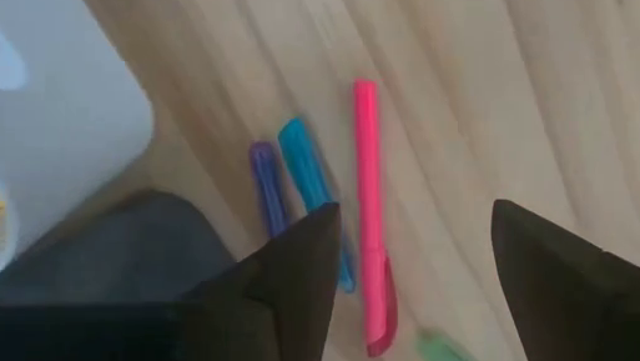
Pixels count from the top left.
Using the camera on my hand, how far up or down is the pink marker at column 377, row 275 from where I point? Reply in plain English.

The tool-frame vertical offset from the gripper line to the pink marker at column 377, row 275 comes out to 69mm down.

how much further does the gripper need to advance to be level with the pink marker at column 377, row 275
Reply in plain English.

Projected onto the approach axis, the distance from the fingertips to the pink marker at column 377, row 275 comes to 64mm.

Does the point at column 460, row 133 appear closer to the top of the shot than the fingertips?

Yes.

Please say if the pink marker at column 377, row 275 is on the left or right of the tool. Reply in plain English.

Measured against the claw, the pink marker at column 377, row 275 lies left.

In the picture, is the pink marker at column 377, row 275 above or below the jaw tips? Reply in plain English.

The pink marker at column 377, row 275 appears below the jaw tips in the picture.

